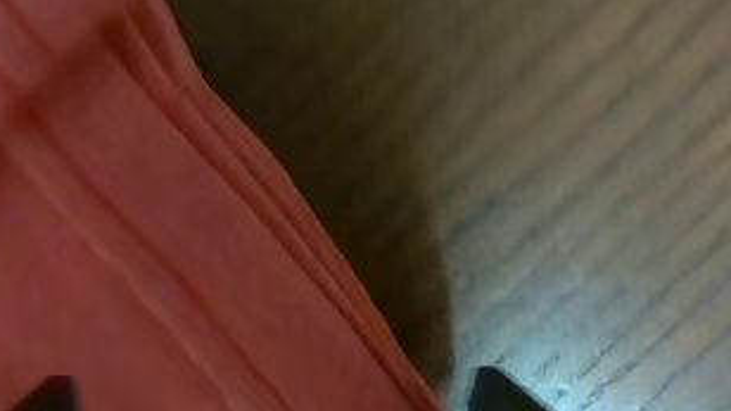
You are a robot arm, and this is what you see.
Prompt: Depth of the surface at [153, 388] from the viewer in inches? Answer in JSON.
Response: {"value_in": 4.0}

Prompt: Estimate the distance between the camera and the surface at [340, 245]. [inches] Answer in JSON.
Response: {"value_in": 4.1}

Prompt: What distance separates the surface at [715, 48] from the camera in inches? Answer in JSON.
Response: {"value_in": 4.1}

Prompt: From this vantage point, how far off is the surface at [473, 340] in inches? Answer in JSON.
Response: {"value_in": 4.2}

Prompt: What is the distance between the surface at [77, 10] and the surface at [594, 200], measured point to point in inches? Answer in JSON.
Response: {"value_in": 2.8}

